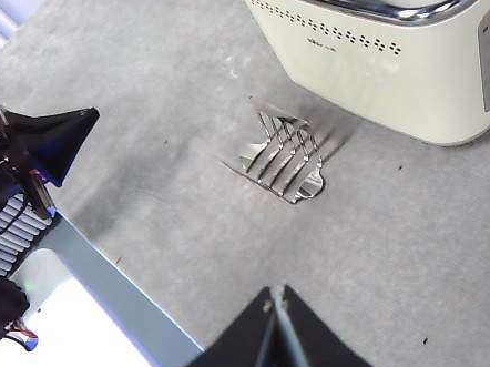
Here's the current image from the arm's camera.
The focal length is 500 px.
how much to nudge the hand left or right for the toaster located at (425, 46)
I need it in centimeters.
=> right by 10.2
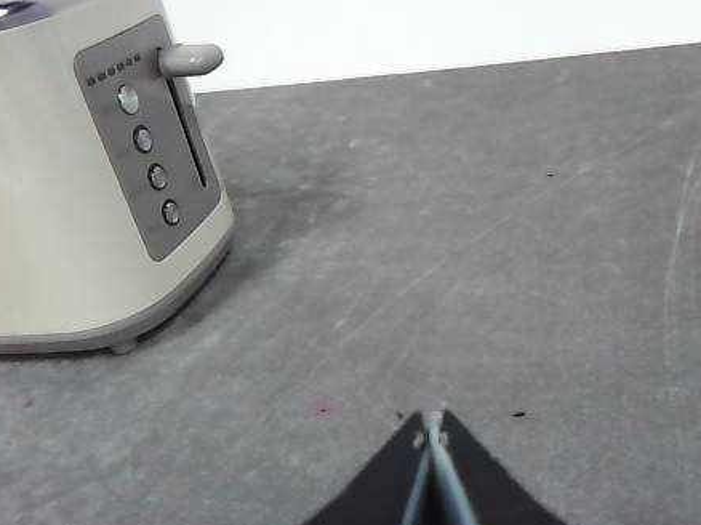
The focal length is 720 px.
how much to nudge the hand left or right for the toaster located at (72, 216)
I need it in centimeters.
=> left by 17.0
